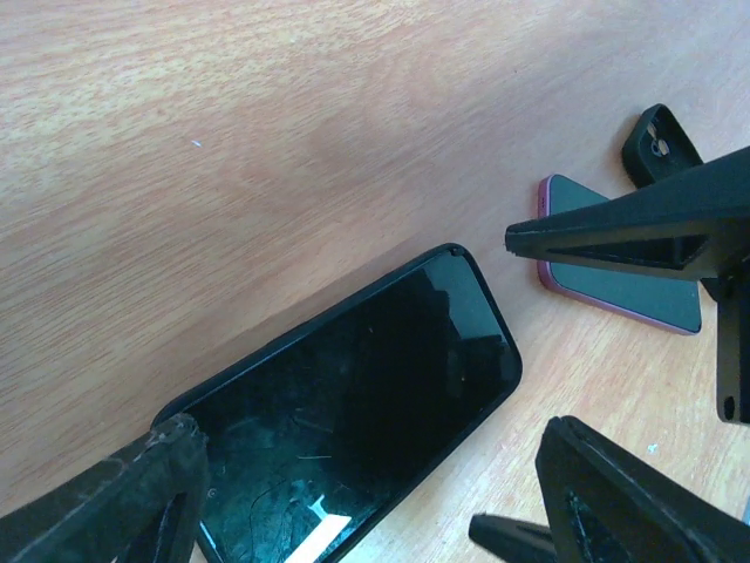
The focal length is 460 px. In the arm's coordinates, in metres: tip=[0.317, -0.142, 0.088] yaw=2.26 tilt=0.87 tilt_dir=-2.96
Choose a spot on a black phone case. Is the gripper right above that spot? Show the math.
Black phone case: at (274, 346)
Going straight down, the gripper lands at: (268, 427)
Error right in the picture ≈ 0.000 m
Error up in the picture ≈ 0.027 m
Picture right, in the arm's axes = (cos(yaw), sin(yaw)) = (cos(2.26), sin(2.26)) = (-0.636, 0.772)
Picture up, in the arm's axes = (-sin(yaw), cos(yaw)) = (-0.772, -0.636)
Move = error right × picture right + error up × picture up = 0.000 × (-0.636, 0.772) + 0.027 × (-0.772, -0.636) = (-0.021, -0.017) m
New position = tip + move = (0.317, -0.142) + (-0.021, -0.017) = (0.296, -0.159) m
Distance to move = √((-0.021)² + (-0.017)²) = 0.027 m
Lined up (within 0.02 m)? 0.027 ≥ 0.02, so no
